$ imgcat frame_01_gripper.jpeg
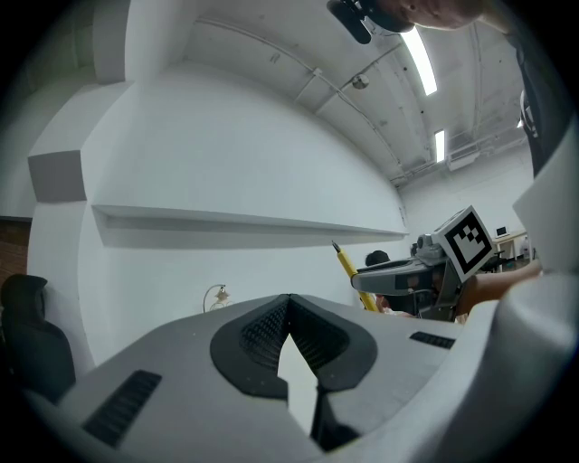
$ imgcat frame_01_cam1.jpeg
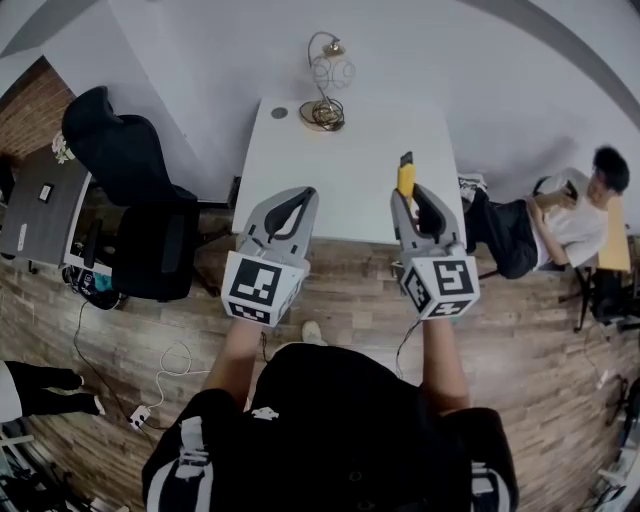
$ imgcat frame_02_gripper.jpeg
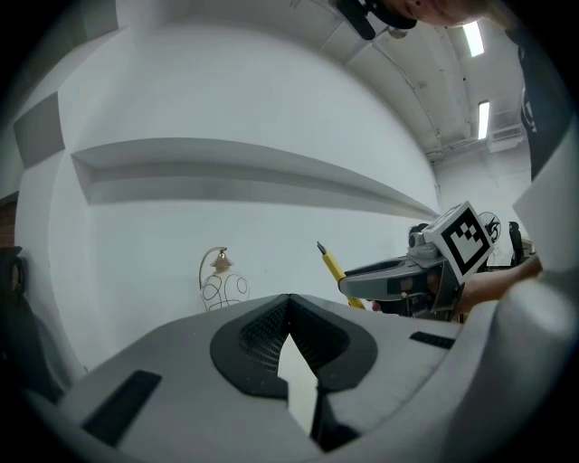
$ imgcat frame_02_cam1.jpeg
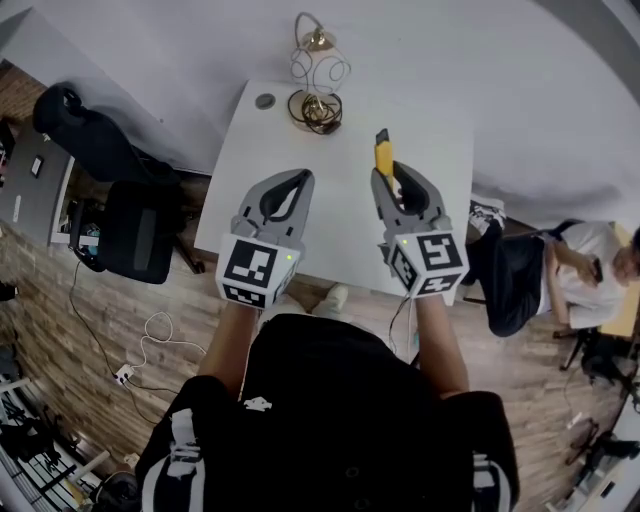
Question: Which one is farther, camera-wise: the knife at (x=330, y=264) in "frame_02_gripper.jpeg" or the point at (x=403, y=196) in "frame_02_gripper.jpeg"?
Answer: The point at (x=403, y=196) in "frame_02_gripper.jpeg".

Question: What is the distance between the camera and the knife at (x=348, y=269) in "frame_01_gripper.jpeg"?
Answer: 19.5 cm.

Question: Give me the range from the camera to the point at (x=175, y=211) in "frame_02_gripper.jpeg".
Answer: 40.5 cm.

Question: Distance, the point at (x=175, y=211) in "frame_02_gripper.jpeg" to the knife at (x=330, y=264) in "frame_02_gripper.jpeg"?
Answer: 52.5 cm.

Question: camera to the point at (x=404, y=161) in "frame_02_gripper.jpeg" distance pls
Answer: 107.3 cm.

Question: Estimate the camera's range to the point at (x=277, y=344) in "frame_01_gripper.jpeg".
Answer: 8.6 cm.

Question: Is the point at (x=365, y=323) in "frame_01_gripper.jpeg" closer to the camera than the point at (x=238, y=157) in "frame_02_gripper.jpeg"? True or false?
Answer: True.

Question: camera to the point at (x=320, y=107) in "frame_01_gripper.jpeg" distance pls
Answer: 142.4 cm.

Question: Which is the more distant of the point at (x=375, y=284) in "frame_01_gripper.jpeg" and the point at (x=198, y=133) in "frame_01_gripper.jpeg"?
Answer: The point at (x=198, y=133) in "frame_01_gripper.jpeg".

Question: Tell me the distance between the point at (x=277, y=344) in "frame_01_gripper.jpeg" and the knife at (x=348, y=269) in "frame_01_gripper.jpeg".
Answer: 15.1 cm.

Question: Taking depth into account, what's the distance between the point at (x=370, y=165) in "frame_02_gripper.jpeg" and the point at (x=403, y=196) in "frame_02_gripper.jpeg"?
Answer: 60.1 cm.

